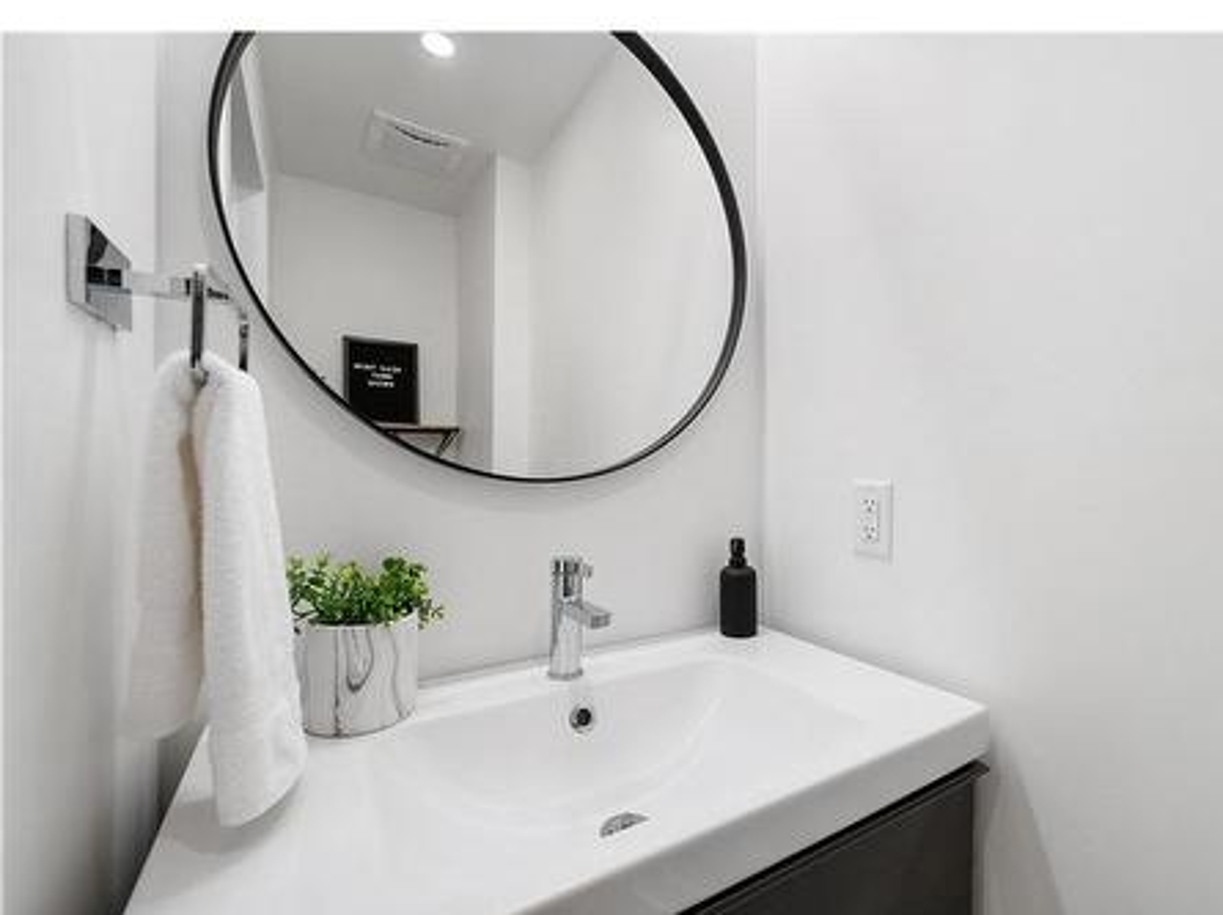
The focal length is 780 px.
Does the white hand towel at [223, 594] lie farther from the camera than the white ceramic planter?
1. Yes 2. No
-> 2
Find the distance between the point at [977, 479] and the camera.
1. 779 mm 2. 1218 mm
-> 1
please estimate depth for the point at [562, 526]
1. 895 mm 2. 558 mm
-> 1
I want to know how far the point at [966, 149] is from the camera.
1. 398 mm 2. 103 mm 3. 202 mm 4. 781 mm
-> 4
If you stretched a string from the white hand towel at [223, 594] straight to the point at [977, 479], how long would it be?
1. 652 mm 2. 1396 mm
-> 1
